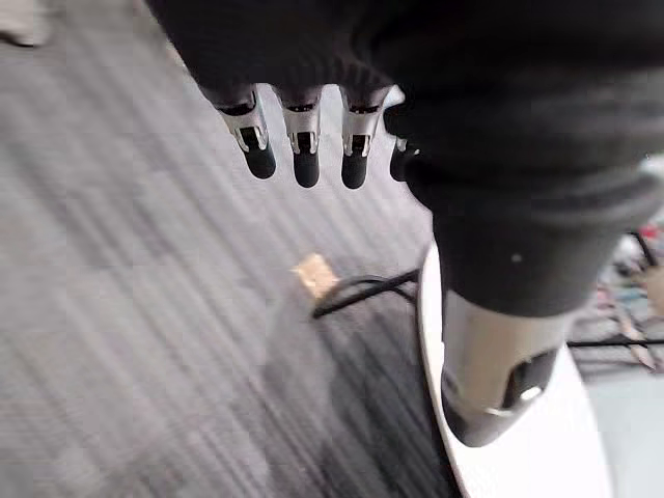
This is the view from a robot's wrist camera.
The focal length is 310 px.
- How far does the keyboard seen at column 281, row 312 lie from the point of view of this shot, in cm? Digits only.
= Not in this picture.
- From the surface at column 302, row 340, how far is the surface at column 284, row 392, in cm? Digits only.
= 12.0
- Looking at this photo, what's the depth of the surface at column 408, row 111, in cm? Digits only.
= 6.1
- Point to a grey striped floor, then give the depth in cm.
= column 123, row 311, 57.0cm
